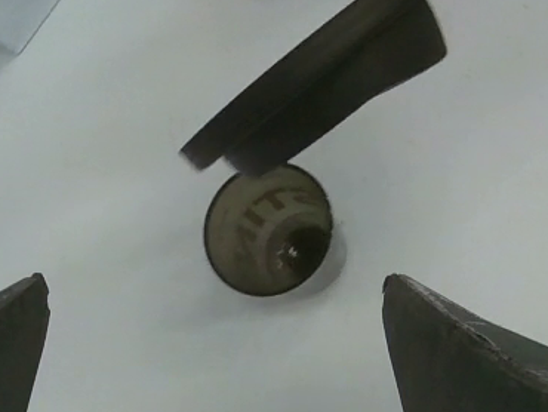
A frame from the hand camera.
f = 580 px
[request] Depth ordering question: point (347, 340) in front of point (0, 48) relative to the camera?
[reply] yep
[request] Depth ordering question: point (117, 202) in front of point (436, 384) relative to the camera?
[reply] nope
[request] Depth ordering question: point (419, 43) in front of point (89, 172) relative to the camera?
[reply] yep
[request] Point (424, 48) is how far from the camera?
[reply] About 6.0 in.
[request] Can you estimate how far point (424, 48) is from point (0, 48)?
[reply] ~25.5 in
